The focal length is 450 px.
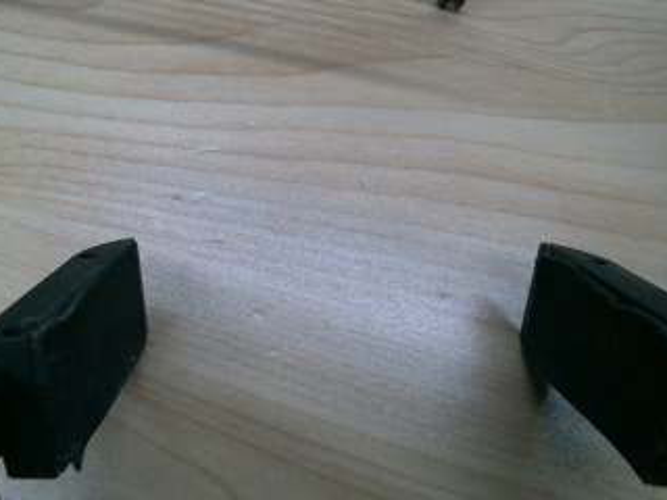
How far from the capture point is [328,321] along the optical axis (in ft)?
0.336

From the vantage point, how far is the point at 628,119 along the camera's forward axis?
0.136 metres

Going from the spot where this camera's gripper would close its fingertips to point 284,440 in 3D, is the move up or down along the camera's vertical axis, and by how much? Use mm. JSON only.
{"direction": "down", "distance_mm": 32}

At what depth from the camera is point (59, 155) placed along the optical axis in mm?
116

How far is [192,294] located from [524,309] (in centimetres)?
7.6

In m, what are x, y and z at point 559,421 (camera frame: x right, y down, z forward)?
(0.046, 0.035, 0.097)

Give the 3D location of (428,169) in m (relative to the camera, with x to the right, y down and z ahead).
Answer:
(0.025, -0.021, 0.123)

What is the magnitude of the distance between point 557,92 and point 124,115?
12.6 cm

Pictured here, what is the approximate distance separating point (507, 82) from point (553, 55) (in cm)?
2.0

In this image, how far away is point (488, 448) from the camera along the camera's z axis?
0.307ft

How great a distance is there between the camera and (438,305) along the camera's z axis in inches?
4.18

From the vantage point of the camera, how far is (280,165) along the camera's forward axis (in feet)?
0.393

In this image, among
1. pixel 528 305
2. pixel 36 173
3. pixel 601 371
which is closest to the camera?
pixel 601 371

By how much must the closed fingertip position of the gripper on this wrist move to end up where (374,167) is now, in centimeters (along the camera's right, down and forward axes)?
(1.1, -2.8, 0.9)

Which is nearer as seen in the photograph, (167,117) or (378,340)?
(378,340)

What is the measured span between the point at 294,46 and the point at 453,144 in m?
0.058

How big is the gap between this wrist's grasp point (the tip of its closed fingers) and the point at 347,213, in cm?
1.6

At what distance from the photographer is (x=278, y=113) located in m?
0.128

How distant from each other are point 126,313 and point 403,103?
9.5 centimetres

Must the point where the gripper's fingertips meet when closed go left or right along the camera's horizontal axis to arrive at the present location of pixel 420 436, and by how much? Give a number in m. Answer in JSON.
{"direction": "right", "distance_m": 0.018}

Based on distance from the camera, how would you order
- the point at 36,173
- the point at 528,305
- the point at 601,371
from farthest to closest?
the point at 36,173
the point at 528,305
the point at 601,371

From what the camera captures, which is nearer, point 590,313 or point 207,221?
point 590,313

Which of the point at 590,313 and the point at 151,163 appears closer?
the point at 590,313

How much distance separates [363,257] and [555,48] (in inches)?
3.82

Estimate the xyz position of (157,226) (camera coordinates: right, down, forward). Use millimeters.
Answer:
(-44, -6, 109)

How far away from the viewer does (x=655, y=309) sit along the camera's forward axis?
0.213 feet

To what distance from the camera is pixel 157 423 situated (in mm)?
90
